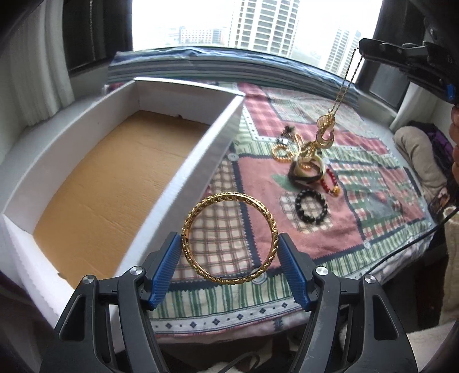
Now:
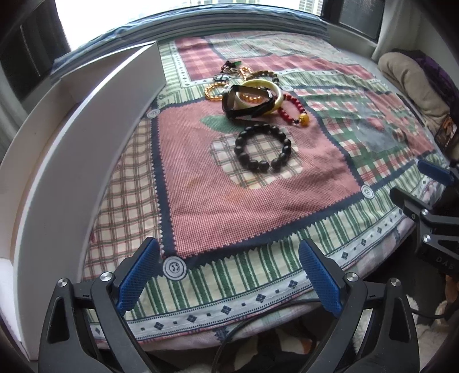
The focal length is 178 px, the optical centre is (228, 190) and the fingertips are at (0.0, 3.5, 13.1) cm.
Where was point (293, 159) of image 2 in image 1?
[327, 218]
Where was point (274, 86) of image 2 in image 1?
[321, 161]
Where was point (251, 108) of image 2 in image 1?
[307, 177]
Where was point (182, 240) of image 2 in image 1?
[265, 258]
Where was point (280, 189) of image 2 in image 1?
[320, 235]
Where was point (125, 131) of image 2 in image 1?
[213, 166]
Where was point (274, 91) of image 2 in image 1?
[320, 165]
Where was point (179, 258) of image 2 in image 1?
[263, 269]
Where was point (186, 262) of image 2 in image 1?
[267, 272]
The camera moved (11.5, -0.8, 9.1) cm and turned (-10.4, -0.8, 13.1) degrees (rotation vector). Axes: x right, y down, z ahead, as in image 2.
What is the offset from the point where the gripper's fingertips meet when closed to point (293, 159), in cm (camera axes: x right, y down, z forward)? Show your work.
Match in image 1: (327, 218)
Lens distortion: too large to triangulate
Depth ≈ 20.6 cm
Right of the camera ≈ 8.1 cm
Down from the camera ≈ -3.7 cm
From the fingertips = (right, down, depth) - fingertips = (8.1, -3.7, 20.6) - (0.0, 3.5, 13.1) = (8.1, -7.2, 7.5) cm
Between the fingers? no
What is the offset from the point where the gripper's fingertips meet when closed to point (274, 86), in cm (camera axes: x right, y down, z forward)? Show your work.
Match in image 1: (321, 161)
Lens distortion: too large to triangulate
Depth ≈ 24.8 cm
Right of the camera ≈ 7.5 cm
Down from the camera ≈ -17.0 cm
From the fingertips = (right, down, depth) - fingertips = (7.5, -17.0, 24.8) - (0.0, 3.5, 13.1) = (7.5, -20.5, 11.7) cm
Between the fingers? no
